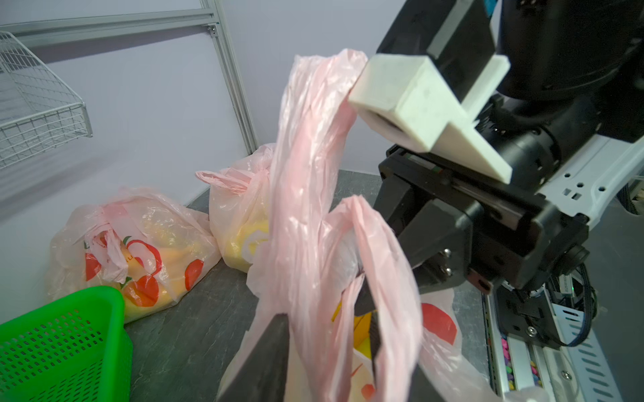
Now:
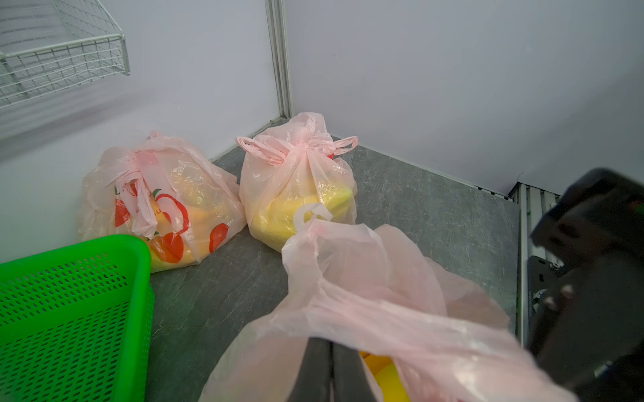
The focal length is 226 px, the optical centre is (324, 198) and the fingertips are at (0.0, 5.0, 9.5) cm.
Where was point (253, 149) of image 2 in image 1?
[213, 180]
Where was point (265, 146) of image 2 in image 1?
[226, 177]
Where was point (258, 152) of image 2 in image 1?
[218, 182]
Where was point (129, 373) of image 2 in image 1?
out of view
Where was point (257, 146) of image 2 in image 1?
[217, 177]
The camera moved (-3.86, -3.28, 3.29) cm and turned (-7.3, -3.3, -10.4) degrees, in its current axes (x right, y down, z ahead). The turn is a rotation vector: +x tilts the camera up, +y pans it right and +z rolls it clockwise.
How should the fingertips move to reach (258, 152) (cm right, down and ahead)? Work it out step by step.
In image 1: (218, 182)
Lens distortion: small
With the camera's turn undone = (218, 182) rotated by (7.3, 3.3, 10.4) degrees = (238, 136)
Shift in x = 238 - 258 = -20 px
Pixels from centre = 238 - 324 = -86 px
Depth = (focal length * move right - pixels from centre * move ahead) / shift = (226 * (-3.86) - (-86) * 3.29) / (-20) = (-872.36 - (-282.94)) / (-20) = -589.42 / (-20) = 29.5 cm
Right of the camera ≈ -8.6 cm
Down from the camera ≈ -5.6 cm
Offset = (right, down, depth) - fingertips = (-8.6, -5.6, 29.5) - (0.0, 5.0, 9.5) = (-8.6, -10.6, 20.0) cm
Is that point where the fingertips would close? no
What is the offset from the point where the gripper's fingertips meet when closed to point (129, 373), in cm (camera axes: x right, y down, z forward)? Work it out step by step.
In image 1: out of view, so can't triangulate
Estimated depth ≈ 22.0 cm
Right of the camera ≈ -19.0 cm
Down from the camera ≈ 16.0 cm
Offset = (right, down, depth) - fingertips = (-19.0, 16.0, 22.0) - (0.0, 5.0, 9.5) = (-19.0, 11.0, 12.5) cm
Is that point where the fingertips would close? no
